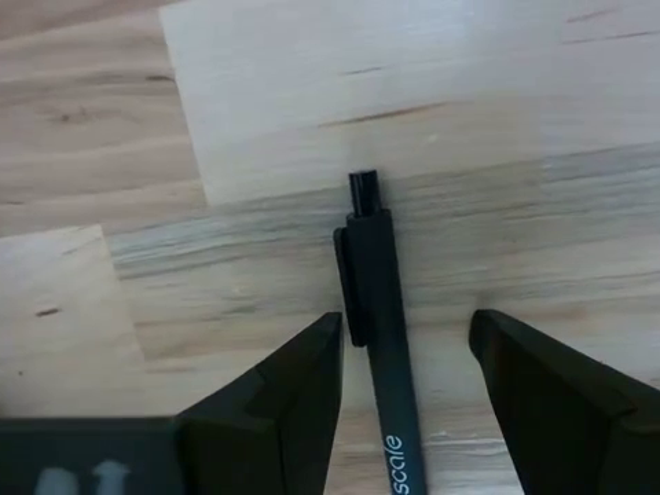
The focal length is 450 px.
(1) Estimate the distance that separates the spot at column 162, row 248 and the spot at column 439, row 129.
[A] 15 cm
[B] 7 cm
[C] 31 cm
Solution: B
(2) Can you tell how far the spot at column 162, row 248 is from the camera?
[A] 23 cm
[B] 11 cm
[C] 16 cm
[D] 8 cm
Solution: B
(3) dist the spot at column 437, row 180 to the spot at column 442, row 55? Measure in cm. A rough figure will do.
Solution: 3 cm.
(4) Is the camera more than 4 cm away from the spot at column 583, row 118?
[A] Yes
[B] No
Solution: A
